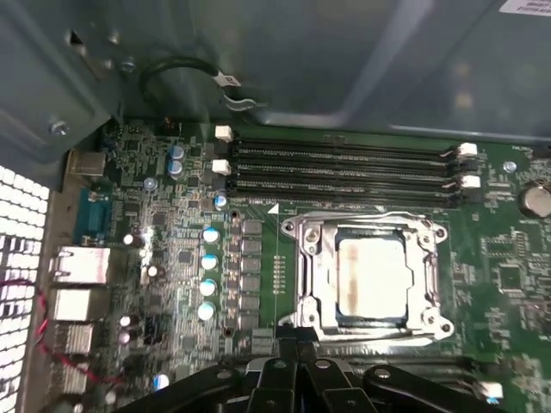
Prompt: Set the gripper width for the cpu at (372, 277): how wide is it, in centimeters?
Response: 4.5

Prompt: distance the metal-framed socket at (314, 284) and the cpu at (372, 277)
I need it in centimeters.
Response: 3.4

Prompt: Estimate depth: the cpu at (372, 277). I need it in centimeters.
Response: 19.5

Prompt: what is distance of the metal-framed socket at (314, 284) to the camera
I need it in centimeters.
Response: 19.3

